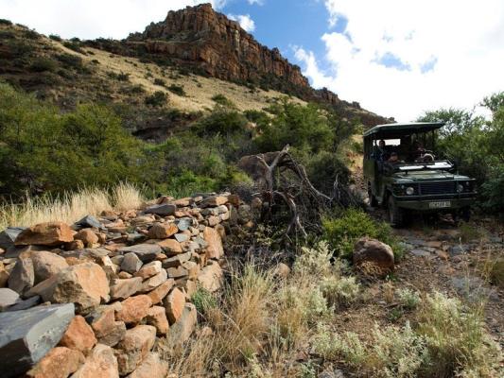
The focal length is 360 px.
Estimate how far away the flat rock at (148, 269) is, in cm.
331.8
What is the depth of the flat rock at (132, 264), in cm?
326.6
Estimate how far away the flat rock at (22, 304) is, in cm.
222.9
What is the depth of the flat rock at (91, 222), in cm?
389.3
